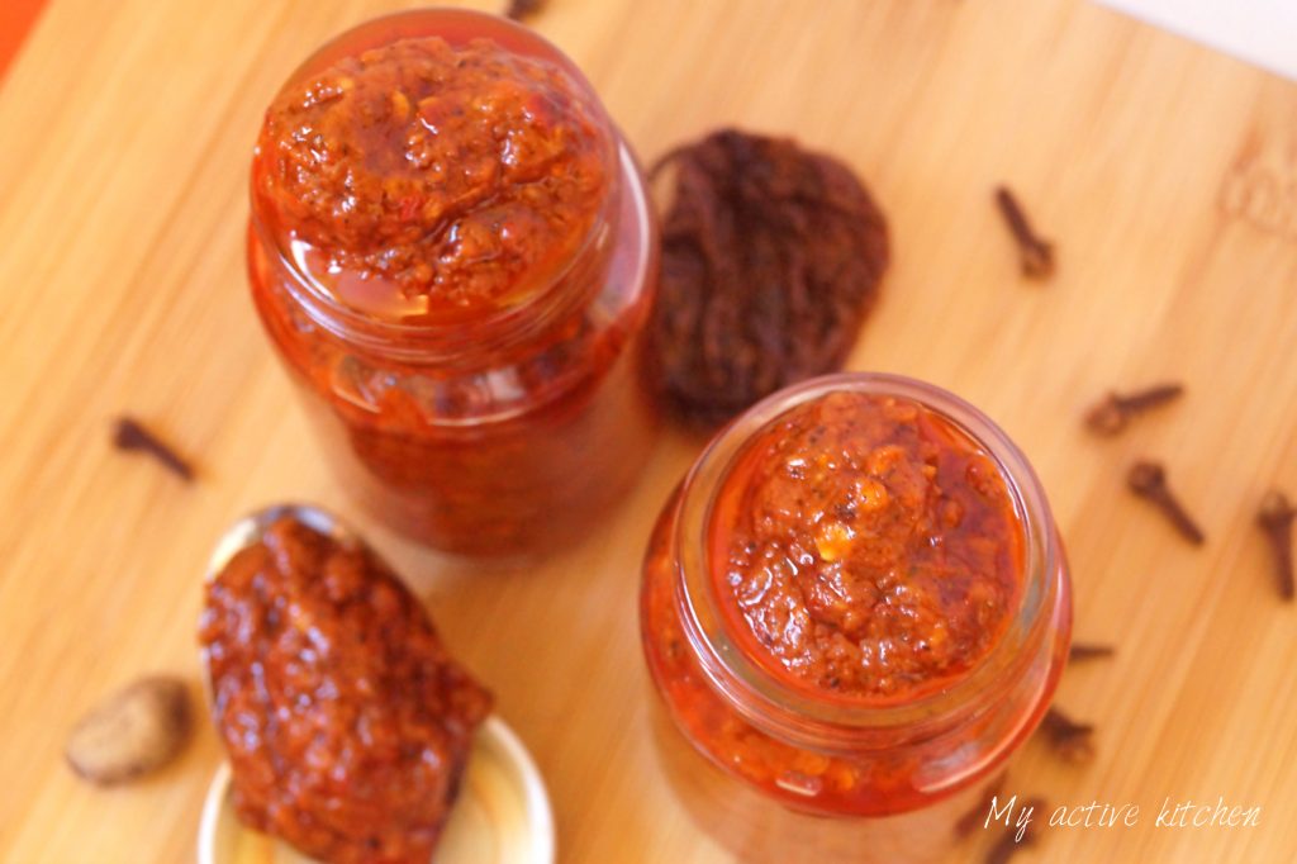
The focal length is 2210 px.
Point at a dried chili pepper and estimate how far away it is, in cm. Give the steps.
Location: (760, 270)
Opposite edges: (711, 421), (799, 148)
Span in the image = sqrt((799 - 711)^2 + (421 - 148)^2) = 287 px
Physical span: about 5.2 cm
Depth = focal length * physical span / span in the image = 2210 * 5.2 / 287 = 40.0 cm
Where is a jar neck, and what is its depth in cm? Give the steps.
Location: (835, 712)
Opposite edges: (680, 584), (1058, 603)
Span in the image = sqrt((1058 - 680)^2 + (603 - 584)^2) = 378 px
Physical span: about 5.5 cm
Depth = focal length * physical span / span in the image = 2210 * 5.5 / 378 = 32.2 cm
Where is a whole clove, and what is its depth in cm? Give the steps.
Location: (1129, 408)
Opposite edges: (1086, 425), (1183, 385)
Span in the image = sqrt((1183 - 1086)^2 + (425 - 385)^2) = 105 px
Physical span: about 1.9 cm
Depth = focal length * physical span / span in the image = 2210 * 1.9 / 105 = 40.0 cm
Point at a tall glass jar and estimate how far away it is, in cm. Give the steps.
Location: (442, 356)
Opposite edges: (392, 17), (528, 550)
Span in the image = sqrt((528 - 392)^2 + (550 - 17)^2) = 550 px
Physical span: about 8.5 cm
Depth = focal length * physical span / span in the image = 2210 * 8.5 / 550 = 34.2 cm
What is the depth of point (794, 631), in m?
0.315
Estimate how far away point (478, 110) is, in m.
0.326
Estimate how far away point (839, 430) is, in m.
0.319
